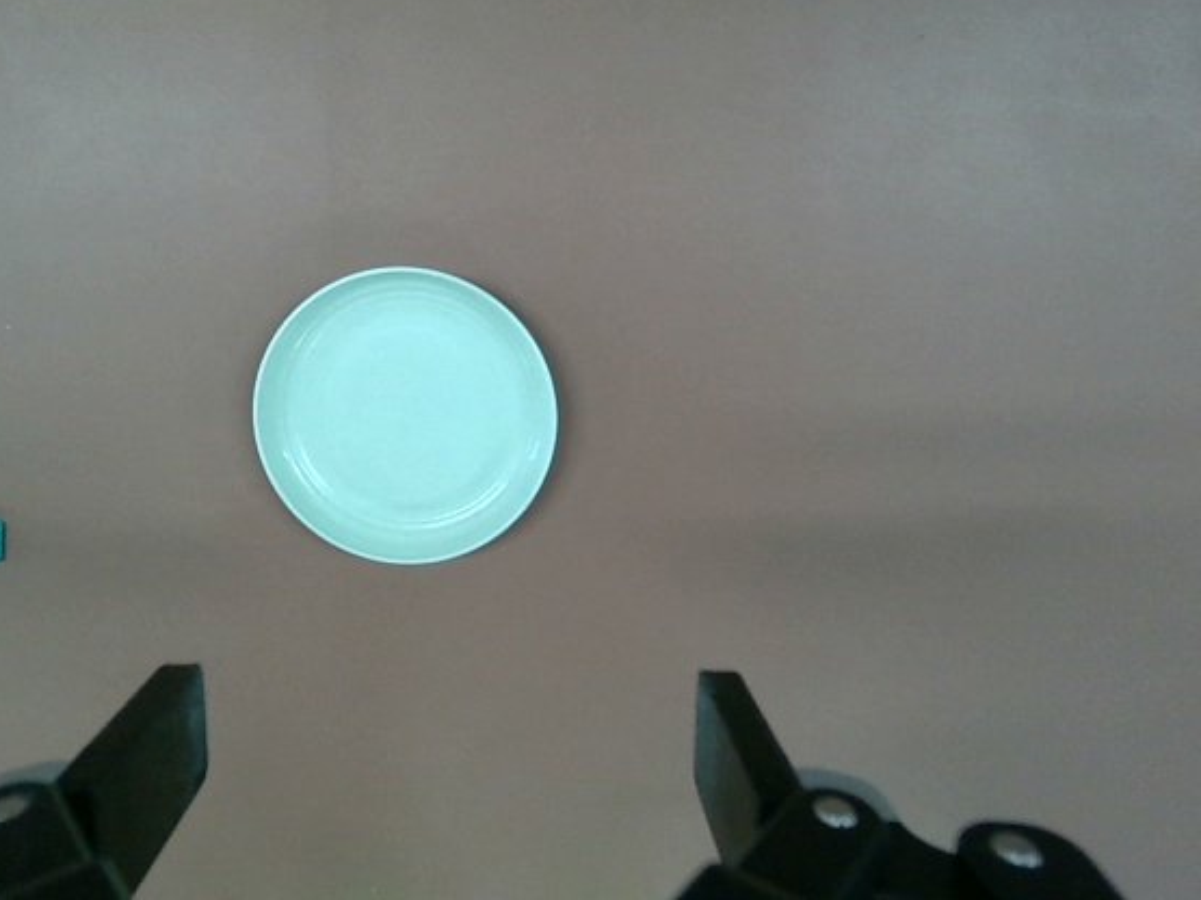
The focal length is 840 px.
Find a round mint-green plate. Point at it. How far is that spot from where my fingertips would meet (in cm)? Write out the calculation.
Where the fingertips would meet: pixel (458, 688), depth ≈ 16.4 cm
Round mint-green plate: pixel (405, 401), depth ≈ 56.1 cm
Ahead = object depth − fingertip depth = 56.1 − 16.4 = 39.7 cm
Right of the fingertips ≈ -6.2 cm
Down from the fingertips ≈ -4.8 cm
Total distance = √(ahead² + right² + down²) = √(39.7² + (-6.2)² + (-4.8)²) = 40.5 cm
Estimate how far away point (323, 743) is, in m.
0.614
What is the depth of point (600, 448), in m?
0.568
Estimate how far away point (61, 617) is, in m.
0.605
